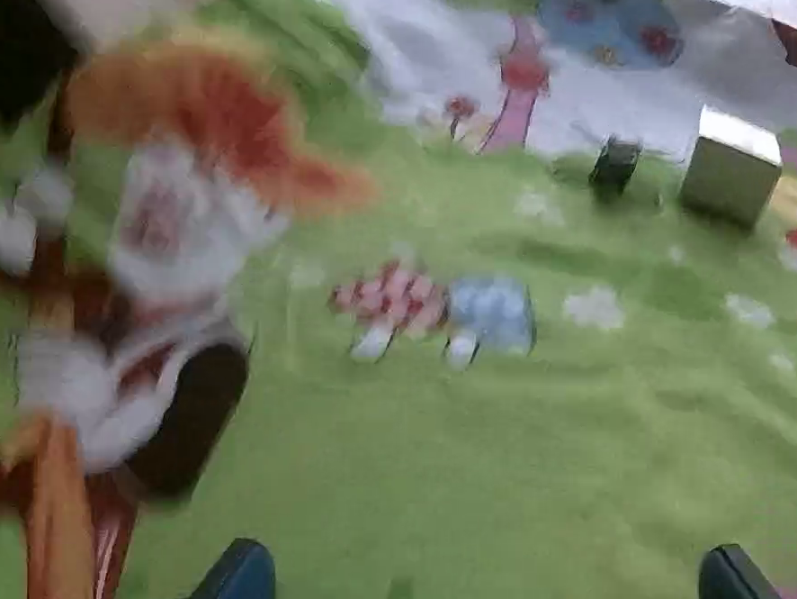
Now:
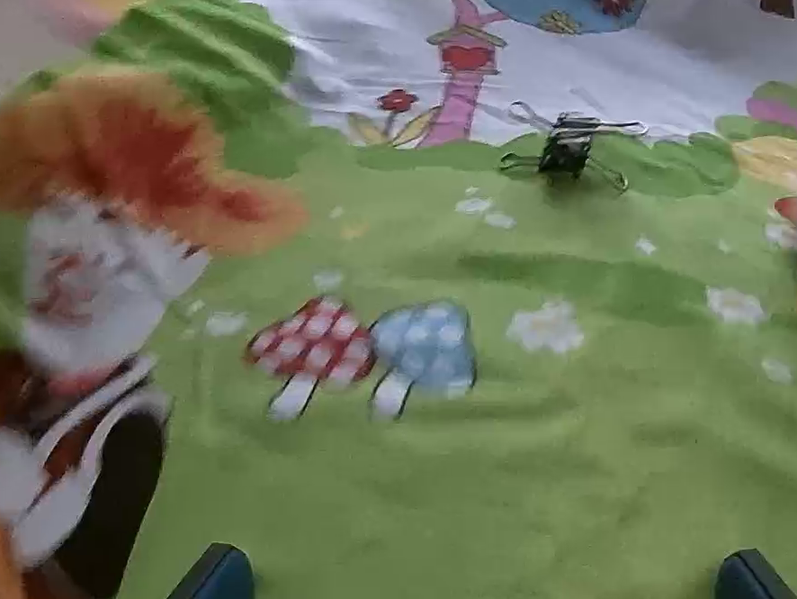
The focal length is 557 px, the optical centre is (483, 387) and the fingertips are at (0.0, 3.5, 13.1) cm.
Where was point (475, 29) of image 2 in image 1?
[531, 52]
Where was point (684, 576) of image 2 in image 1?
[705, 515]
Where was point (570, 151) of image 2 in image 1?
[616, 169]
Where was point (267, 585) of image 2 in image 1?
[343, 497]
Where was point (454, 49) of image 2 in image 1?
[513, 68]
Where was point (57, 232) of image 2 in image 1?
[154, 173]
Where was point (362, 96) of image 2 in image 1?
[430, 98]
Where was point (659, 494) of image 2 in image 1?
[685, 447]
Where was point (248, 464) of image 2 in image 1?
[327, 395]
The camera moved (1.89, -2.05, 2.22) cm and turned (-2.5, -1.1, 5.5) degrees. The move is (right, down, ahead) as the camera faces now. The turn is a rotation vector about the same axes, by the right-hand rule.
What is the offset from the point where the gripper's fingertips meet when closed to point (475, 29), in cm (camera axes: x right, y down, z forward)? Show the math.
Match in image 1: (531, 52)
Lens distortion: too large to triangulate
Estimated depth ~ 25.9 cm
Right of the camera ~ -0.4 cm
Down from the camera ~ -19.6 cm
Offset = (right, down, depth) - fingertips = (-0.4, -19.6, 25.9) - (0.0, 3.5, 13.1) = (-0.4, -23.1, 12.8) cm
Between the fingers? no
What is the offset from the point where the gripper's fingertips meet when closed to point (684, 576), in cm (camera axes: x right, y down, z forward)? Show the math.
Match in image 1: (705, 515)
Lens distortion: significant, but it mostly cancels in the depth
Without the rotation = (705, 515) rotated by (2.5, 1.1, -5.5) degrees = (726, 468)
Parallax in y = 468 - 576 = -108 px
Pixels from centre = 468 - 387 = 81 px
Depth = (focal length * move down - pixels from centre * move ahead) / parallax = (557 * (-2.05) - 81 * 2.22) / (-108) = (-1141.85 - 179.82) / (-108) = -1321.67 / (-108) = 12.2 cm
Right of the camera ~ 4.8 cm
Down from the camera ~ 4.5 cm
Offset = (right, down, depth) - fingertips = (4.8, 4.5, 12.2) - (0.0, 3.5, 13.1) = (4.8, 1.0, -0.9) cm
Between the fingers? maybe
